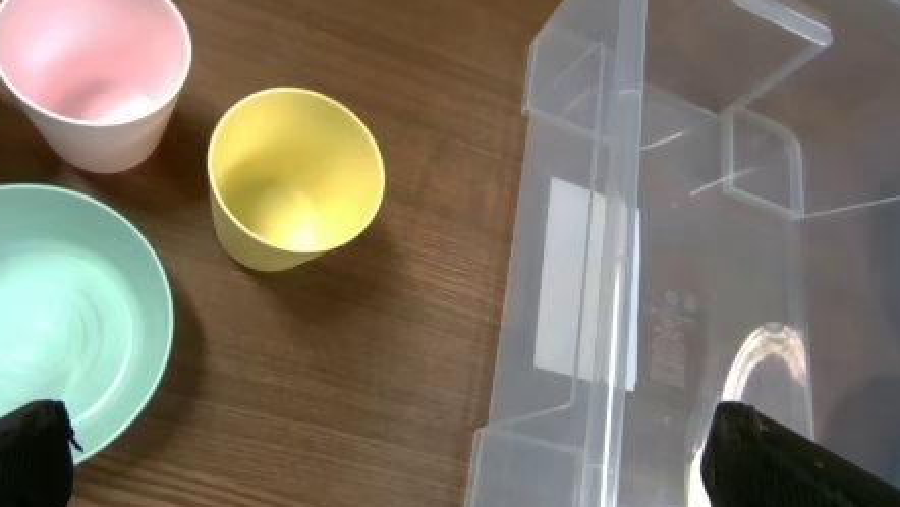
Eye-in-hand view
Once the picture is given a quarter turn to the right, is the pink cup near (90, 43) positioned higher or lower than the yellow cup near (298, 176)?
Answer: higher
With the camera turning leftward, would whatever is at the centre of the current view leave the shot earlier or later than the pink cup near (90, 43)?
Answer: earlier
